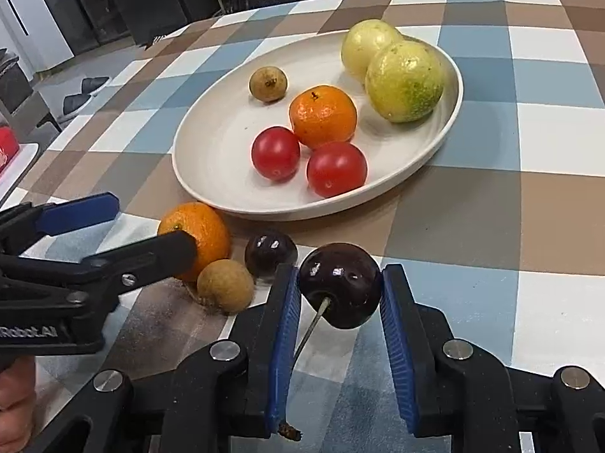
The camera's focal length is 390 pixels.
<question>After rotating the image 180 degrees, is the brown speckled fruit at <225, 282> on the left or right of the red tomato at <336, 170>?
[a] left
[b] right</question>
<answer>[b]</answer>
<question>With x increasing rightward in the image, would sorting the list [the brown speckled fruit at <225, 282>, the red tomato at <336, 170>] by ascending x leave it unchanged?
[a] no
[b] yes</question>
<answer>[b]</answer>
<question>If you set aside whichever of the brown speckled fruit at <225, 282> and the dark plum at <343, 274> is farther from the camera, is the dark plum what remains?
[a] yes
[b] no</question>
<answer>[a]</answer>
